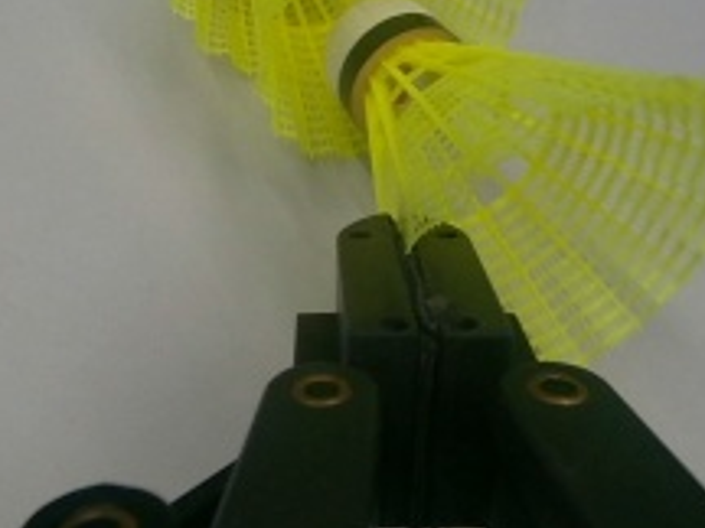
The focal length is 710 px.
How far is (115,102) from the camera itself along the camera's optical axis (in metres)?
0.16

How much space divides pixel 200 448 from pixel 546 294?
7.2 cm

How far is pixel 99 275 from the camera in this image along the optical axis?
0.455 feet

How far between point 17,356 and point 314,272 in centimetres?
5.9

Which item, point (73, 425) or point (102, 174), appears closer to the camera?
point (73, 425)

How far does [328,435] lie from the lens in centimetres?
6.6

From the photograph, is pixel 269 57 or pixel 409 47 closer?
pixel 409 47

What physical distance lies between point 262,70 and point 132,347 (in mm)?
69

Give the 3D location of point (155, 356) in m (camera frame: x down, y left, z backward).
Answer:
(0.017, 0.037, -0.133)

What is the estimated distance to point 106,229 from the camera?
0.14m

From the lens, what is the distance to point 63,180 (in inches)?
5.80

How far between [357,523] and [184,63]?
0.14 metres

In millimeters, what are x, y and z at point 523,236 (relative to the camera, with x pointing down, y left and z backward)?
(-6, -34, -141)

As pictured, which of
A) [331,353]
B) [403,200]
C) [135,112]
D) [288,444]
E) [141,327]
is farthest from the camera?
[135,112]

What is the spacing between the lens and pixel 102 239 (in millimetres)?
142

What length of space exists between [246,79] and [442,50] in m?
0.07

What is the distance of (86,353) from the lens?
0.429 ft

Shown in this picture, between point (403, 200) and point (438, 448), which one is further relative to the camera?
point (403, 200)

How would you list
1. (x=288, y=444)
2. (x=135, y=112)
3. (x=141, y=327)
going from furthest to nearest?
(x=135, y=112) → (x=141, y=327) → (x=288, y=444)

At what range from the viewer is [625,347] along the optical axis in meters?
0.15

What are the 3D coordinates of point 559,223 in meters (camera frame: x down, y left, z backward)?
(-0.008, -0.040, -0.139)

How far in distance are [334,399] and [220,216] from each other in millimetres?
87

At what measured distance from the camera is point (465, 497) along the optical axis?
0.263ft
